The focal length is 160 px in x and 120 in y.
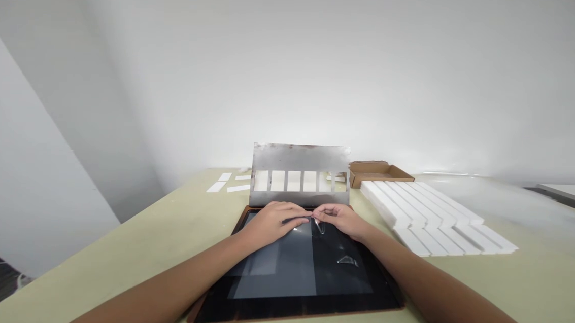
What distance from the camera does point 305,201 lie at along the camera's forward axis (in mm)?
465

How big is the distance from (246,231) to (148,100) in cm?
78.1

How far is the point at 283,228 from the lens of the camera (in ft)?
1.094

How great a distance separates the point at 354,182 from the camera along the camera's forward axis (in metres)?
0.587

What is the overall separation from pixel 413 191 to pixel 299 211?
0.424m

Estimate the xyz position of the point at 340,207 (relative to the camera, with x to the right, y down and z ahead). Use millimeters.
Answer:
(123, 143, 363)

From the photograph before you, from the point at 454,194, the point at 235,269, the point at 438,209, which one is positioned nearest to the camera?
the point at 235,269

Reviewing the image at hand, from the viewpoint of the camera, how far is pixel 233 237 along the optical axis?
31.4 cm

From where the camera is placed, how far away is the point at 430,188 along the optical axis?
0.518 metres

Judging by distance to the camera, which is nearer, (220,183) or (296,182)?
(296,182)

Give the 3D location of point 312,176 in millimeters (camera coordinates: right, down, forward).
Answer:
(73, 59, 471)

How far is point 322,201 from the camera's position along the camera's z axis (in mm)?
464

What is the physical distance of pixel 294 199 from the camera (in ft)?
1.530

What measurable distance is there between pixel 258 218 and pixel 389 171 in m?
0.683

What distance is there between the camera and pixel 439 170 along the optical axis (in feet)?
2.364

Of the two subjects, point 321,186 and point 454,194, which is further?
point 454,194

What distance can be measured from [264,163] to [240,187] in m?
0.203

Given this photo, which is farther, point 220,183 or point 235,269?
point 220,183

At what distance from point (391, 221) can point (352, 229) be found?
0.164 metres

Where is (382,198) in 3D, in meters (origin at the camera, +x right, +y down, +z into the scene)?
(0.290, 0.152, 0.458)

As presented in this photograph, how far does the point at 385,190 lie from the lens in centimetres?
50.3

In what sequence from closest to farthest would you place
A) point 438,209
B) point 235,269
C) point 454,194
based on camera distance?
point 235,269 → point 438,209 → point 454,194

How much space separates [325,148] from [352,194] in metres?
0.269
